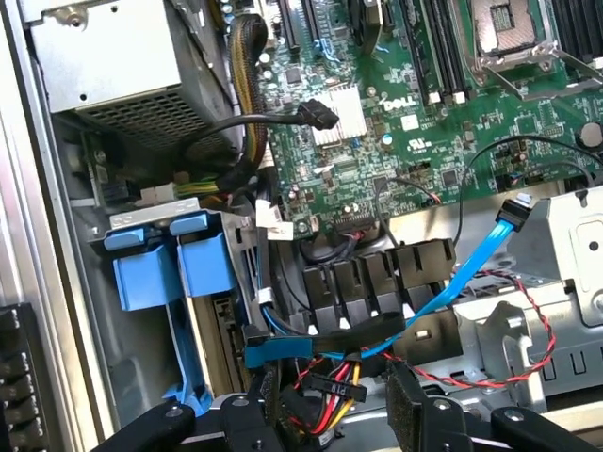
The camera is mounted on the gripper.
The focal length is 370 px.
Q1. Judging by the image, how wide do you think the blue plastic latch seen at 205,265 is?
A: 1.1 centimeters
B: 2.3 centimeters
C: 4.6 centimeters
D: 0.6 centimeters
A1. B

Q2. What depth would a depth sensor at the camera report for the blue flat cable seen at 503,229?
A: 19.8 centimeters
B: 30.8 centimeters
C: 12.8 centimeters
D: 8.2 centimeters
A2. A

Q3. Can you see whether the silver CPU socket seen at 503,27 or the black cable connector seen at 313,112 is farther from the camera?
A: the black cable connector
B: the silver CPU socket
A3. B

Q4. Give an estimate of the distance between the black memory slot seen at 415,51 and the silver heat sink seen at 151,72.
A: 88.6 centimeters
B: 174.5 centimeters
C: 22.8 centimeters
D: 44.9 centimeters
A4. C

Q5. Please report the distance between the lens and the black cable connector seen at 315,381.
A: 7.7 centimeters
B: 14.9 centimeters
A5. B

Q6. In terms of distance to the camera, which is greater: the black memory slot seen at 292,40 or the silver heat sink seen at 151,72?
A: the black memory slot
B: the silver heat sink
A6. A

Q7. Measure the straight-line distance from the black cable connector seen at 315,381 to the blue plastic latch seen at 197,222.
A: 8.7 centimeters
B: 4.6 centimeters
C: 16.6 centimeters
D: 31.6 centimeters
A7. A

